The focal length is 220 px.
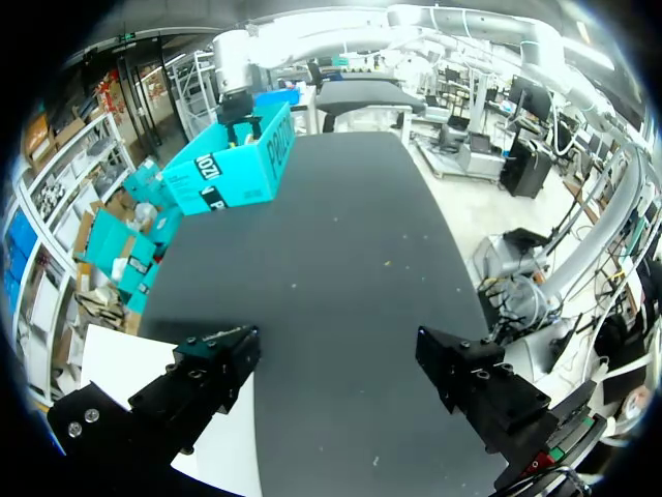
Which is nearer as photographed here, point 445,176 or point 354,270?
point 354,270

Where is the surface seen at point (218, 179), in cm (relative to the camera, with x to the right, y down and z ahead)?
(-27.6, -17.4, 43.4)

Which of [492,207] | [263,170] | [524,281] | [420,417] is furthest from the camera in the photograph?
[492,207]

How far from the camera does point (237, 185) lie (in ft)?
1.499

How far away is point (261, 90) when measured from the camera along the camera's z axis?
1.235 m

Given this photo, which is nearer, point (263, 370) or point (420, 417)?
point (420, 417)

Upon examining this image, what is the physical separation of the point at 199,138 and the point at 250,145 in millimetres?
346

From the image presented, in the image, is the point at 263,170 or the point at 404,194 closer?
the point at 263,170

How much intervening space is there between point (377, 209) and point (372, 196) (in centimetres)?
4.8

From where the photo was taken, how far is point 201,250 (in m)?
0.428

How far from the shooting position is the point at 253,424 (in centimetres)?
22.1

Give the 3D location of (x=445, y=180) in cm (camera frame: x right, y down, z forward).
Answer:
(97.3, -66.5, 172.7)

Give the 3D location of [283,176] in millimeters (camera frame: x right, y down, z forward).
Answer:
(-149, -217, 571)

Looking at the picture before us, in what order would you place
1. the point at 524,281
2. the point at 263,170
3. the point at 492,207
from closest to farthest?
1. the point at 263,170
2. the point at 524,281
3. the point at 492,207

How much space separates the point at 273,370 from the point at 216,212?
41.9 centimetres

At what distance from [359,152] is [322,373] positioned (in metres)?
0.609

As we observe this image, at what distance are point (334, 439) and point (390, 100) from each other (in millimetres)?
1552

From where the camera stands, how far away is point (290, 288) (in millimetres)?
360

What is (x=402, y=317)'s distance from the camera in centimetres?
31.7

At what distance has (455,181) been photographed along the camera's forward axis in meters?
1.724

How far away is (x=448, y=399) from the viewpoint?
64 millimetres

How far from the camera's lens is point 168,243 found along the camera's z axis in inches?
49.22

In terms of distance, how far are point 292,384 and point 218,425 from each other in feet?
0.464
